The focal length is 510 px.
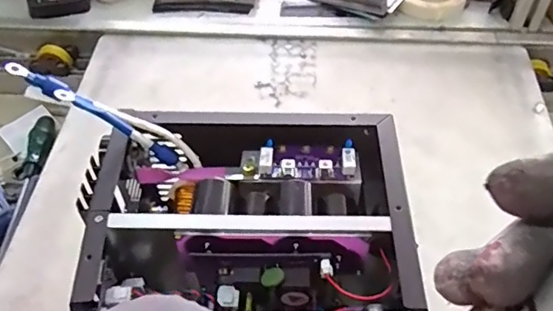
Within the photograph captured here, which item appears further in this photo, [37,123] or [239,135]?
[37,123]

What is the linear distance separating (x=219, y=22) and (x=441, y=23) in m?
0.32

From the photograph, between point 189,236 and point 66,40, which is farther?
point 66,40

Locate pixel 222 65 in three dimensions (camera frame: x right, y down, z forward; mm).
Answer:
(-72, -120, 702)

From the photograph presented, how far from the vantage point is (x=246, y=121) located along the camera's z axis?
43.0 centimetres

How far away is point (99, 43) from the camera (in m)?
0.73

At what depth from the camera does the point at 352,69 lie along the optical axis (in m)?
0.70

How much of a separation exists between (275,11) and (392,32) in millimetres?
177

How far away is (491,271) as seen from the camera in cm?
13.7

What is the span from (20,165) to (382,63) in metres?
0.50

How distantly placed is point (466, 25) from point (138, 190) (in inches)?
21.09

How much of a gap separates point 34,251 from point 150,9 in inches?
16.30

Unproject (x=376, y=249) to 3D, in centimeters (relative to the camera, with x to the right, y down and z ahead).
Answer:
(7.3, 6.9, 36.9)

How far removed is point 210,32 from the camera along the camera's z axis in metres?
0.75

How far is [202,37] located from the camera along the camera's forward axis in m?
0.74

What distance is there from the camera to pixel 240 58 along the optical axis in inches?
28.04

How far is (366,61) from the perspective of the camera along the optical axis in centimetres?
70.8

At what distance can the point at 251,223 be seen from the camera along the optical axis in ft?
1.19

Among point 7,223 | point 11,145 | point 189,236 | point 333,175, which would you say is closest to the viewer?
point 189,236

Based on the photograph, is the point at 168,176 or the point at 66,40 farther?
the point at 66,40

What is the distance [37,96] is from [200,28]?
10.15 inches

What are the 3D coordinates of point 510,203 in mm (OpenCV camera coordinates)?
(67, 14, 146)

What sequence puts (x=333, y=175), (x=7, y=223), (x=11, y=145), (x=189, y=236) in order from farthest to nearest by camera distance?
(x=11, y=145)
(x=7, y=223)
(x=333, y=175)
(x=189, y=236)
